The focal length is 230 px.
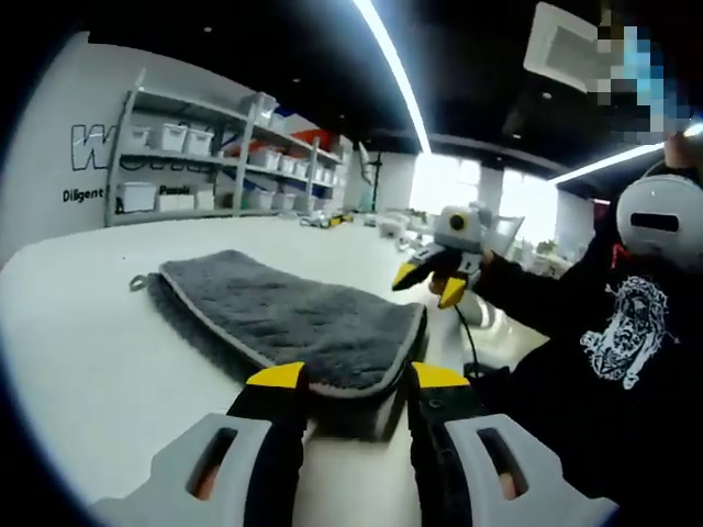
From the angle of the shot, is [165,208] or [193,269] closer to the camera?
[193,269]

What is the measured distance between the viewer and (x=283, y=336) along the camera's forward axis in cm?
17.0

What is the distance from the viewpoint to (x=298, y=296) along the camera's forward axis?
0.245m

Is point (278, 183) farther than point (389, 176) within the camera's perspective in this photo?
No

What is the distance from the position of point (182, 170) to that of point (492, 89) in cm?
420.3

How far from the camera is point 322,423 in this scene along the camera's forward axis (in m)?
0.125

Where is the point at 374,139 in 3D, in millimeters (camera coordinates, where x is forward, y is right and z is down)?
(5290, 459, -3093)

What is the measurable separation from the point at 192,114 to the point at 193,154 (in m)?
0.660

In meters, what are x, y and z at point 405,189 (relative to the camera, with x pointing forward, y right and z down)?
(5.858, 1.324, -1.938)

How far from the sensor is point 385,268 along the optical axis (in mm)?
563

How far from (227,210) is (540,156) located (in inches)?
234.33

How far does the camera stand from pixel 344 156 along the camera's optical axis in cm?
482.7

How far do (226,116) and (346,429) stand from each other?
2.896 meters

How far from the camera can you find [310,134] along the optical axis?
4253 mm

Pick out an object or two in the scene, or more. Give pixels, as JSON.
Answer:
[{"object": "tabletop", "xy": [88, 373]}]

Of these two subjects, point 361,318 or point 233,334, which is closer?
point 233,334

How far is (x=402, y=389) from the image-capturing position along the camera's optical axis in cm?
16.7

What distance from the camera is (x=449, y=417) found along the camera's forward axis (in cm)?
6.3
